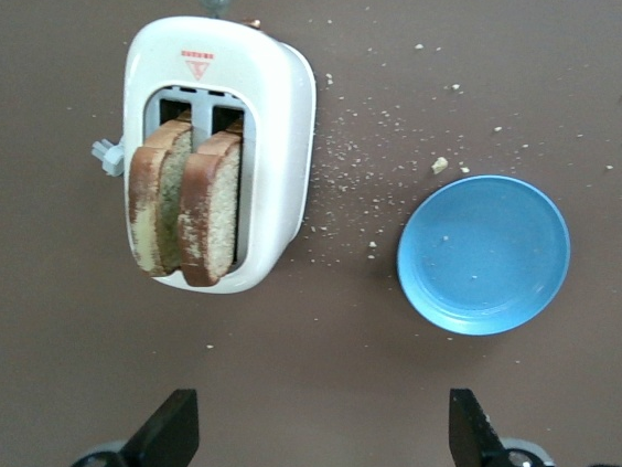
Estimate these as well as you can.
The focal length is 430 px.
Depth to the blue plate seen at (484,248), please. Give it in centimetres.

50.8 cm

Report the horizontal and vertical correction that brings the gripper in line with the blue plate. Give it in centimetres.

16.7 cm to the right; 1.7 cm up

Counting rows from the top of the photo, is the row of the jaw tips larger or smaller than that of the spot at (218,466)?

smaller

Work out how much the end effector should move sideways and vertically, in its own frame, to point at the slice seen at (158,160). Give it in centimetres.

11.6 cm to the left; 10.1 cm up

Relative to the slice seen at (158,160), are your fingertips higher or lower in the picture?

lower

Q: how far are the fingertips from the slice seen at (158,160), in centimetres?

19.6 cm

